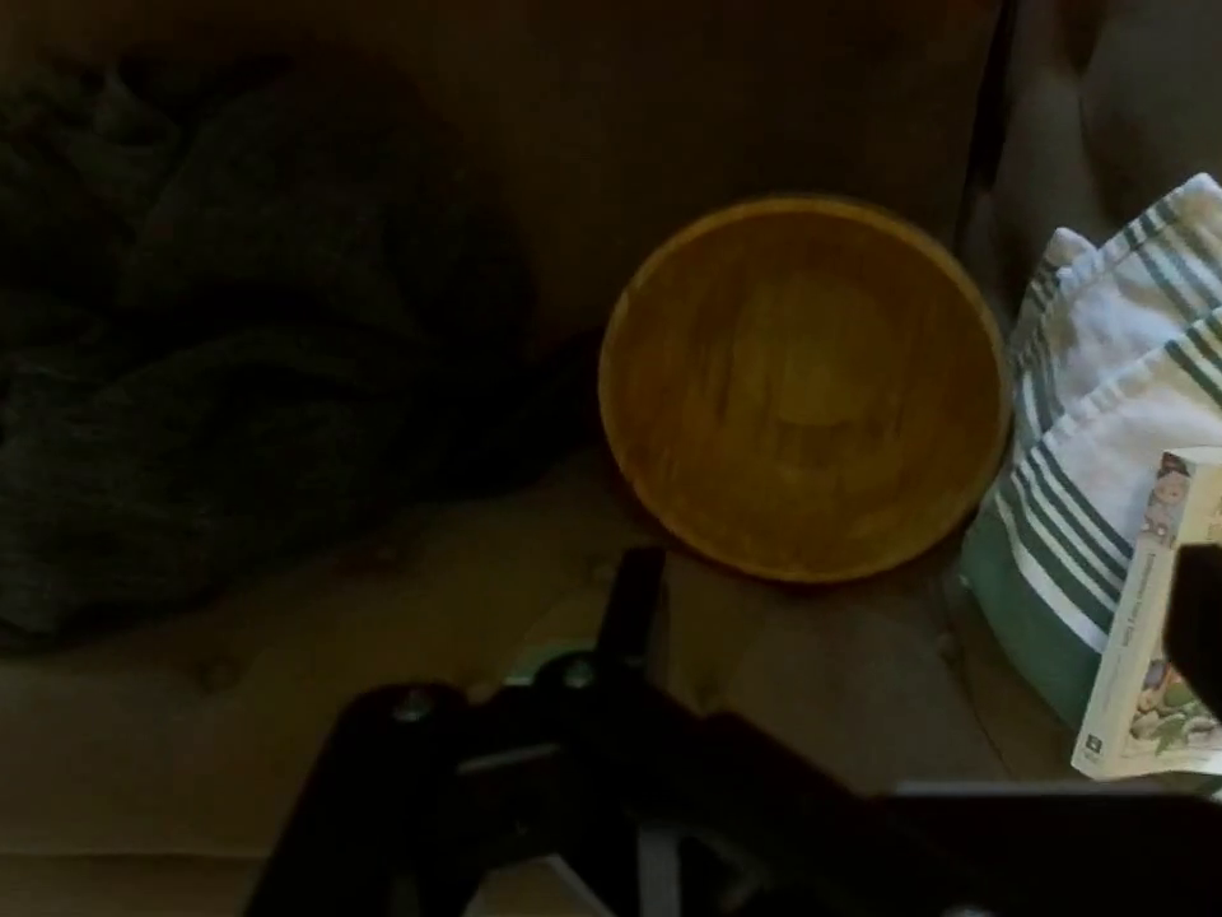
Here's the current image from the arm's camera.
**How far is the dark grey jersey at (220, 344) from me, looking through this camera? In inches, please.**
About 20.3 in.

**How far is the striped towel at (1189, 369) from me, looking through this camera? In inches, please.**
About 19.6 in.

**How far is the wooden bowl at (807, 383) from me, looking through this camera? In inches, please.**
About 29.2 in.

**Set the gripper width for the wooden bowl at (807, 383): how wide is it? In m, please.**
About 0.273 m.

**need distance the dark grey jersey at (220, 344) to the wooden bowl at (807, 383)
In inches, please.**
About 16.0 in.

